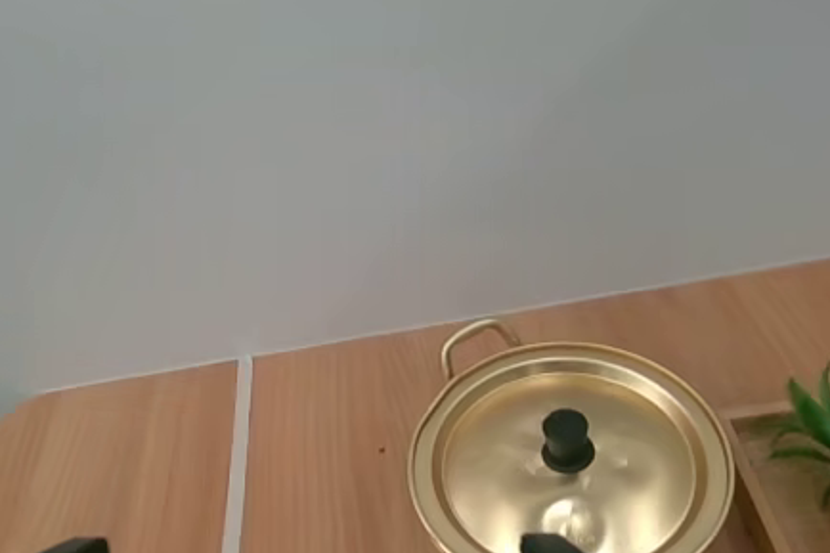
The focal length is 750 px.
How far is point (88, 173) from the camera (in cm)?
48.0
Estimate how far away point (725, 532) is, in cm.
43.5
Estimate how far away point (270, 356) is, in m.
0.608
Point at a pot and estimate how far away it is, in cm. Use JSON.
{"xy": [574, 469], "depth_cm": 38.7}
